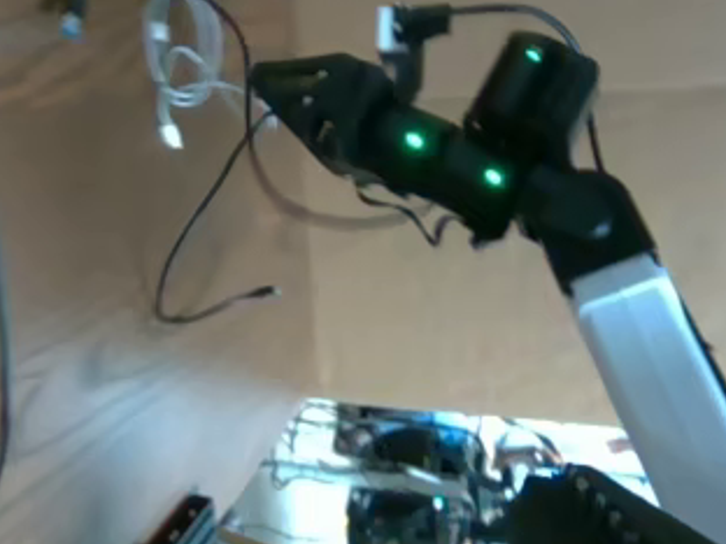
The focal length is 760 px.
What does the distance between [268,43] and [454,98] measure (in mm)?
225

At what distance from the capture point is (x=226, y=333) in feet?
2.532

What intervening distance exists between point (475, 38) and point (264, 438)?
1.703ft

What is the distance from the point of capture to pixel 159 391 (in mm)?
645

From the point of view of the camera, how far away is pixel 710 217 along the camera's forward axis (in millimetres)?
878

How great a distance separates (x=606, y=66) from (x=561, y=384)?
1.256ft

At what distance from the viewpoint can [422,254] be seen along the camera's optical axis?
0.968 metres

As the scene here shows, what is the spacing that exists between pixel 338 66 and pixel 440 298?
1.690 feet

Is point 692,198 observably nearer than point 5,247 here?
No

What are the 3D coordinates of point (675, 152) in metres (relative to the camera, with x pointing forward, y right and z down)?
(0.865, 0.332, -0.130)

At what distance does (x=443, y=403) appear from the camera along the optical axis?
3.375 ft

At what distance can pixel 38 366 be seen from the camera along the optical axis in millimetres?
485

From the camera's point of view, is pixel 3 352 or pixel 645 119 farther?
pixel 645 119

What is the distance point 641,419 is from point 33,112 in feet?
1.382

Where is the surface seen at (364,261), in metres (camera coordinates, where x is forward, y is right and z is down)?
(0.989, -0.002, -0.014)

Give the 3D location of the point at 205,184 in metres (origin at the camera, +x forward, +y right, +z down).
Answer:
(0.706, -0.151, -0.083)

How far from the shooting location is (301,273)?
3.232 feet

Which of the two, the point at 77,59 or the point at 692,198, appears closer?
the point at 77,59

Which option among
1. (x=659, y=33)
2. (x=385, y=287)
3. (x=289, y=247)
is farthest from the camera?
(x=385, y=287)

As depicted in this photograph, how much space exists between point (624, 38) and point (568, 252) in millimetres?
456

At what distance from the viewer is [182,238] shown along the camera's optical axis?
67.1cm

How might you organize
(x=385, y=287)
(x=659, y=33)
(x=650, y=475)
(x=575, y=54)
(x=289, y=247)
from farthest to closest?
(x=385, y=287) → (x=289, y=247) → (x=659, y=33) → (x=575, y=54) → (x=650, y=475)

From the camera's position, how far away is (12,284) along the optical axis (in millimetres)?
457
